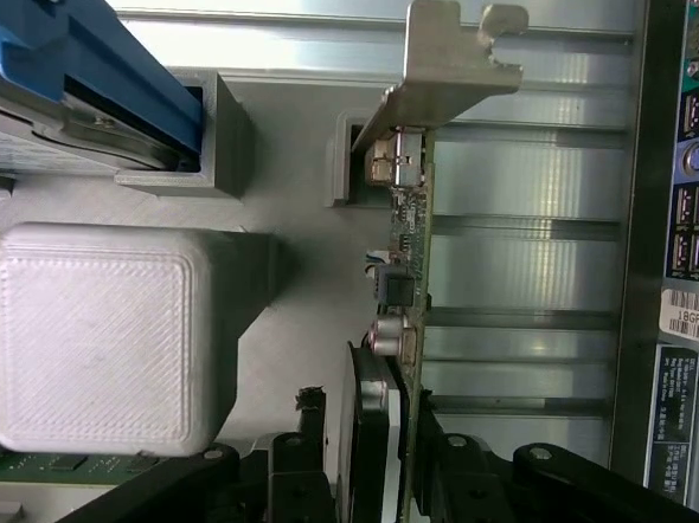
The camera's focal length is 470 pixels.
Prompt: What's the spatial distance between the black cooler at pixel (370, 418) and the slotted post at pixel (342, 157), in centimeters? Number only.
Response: 8.1

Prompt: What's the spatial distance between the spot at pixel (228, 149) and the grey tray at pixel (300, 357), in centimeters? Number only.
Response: 9.0

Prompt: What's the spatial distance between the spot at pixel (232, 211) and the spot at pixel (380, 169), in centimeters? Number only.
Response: 8.3

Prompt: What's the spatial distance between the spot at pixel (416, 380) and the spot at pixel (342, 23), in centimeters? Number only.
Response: 15.1

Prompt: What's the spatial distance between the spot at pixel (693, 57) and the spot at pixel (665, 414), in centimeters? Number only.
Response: 14.1

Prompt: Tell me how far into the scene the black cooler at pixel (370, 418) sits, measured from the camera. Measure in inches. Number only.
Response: 4.8

